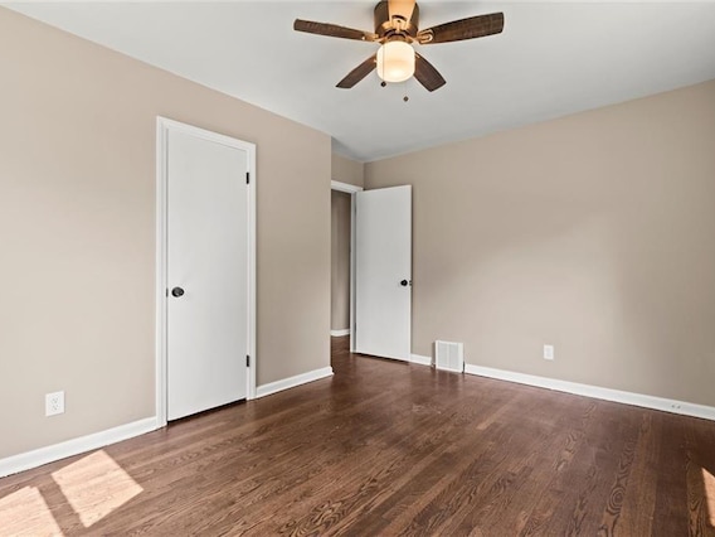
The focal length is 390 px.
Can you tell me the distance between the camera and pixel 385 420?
9.50 ft

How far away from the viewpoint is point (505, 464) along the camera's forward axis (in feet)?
7.32

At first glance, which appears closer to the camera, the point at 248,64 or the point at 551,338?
the point at 248,64

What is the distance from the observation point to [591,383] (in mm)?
3368

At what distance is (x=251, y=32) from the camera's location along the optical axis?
2.36m

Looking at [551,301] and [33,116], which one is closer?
[33,116]

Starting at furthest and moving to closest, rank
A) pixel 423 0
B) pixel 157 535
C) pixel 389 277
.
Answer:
pixel 389 277 > pixel 423 0 > pixel 157 535

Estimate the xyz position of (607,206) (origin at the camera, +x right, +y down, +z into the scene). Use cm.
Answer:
(214, -53, 328)

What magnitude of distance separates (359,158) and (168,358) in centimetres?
325

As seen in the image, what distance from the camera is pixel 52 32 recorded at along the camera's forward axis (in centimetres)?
237

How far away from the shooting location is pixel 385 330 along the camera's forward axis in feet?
15.8

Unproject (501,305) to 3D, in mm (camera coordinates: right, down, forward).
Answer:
(1465, 375, 3916)

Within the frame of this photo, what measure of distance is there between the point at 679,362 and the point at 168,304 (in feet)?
12.8

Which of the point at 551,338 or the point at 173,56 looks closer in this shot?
the point at 173,56

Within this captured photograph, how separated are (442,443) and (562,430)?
0.89 metres

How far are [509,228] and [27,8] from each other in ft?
12.7

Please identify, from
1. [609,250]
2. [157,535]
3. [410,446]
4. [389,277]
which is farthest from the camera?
[389,277]

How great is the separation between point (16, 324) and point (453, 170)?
3.85 metres

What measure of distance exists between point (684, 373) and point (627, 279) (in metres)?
0.81

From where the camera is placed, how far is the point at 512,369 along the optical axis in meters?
3.83

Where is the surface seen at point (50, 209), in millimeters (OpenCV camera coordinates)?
(-1788, -343, 2359)

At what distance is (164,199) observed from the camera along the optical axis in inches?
112

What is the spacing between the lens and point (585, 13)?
2.08 metres
